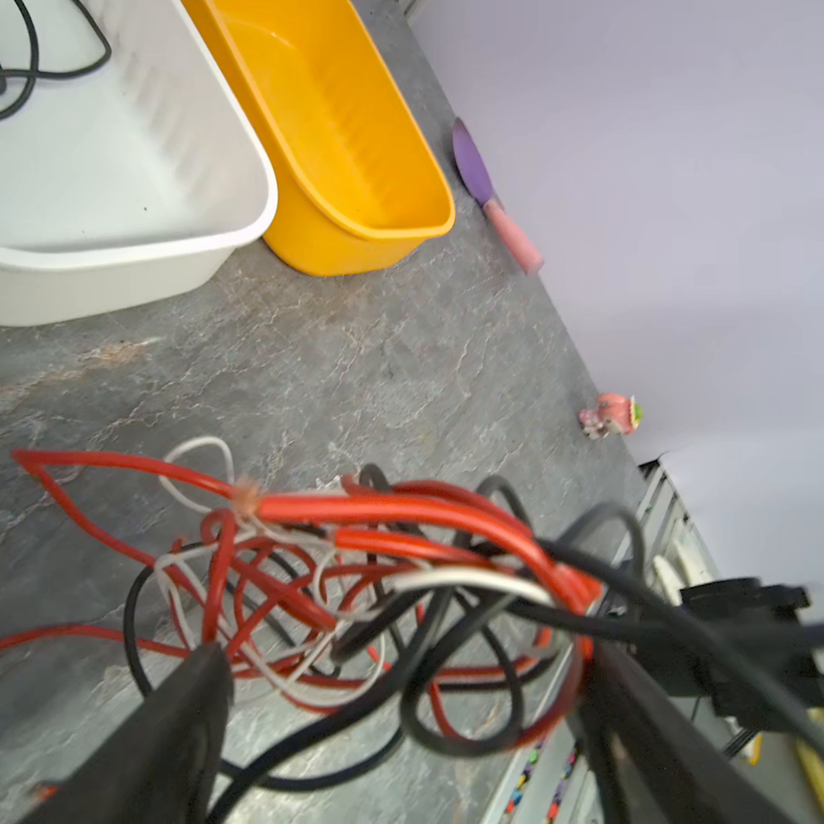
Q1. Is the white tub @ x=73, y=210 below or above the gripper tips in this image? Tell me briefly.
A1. In the image, the white tub @ x=73, y=210 is above the gripper tips.

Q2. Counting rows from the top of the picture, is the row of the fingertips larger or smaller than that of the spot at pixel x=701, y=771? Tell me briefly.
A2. The row number is smaller for the fingertips.

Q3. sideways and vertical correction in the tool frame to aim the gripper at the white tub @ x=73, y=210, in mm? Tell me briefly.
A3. Move the gripper 160mm left and 65mm up.

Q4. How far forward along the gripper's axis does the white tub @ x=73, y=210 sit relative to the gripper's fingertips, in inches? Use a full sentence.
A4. Measured along the approach axis, the fingertips are short of the white tub @ x=73, y=210 by 7.5in.

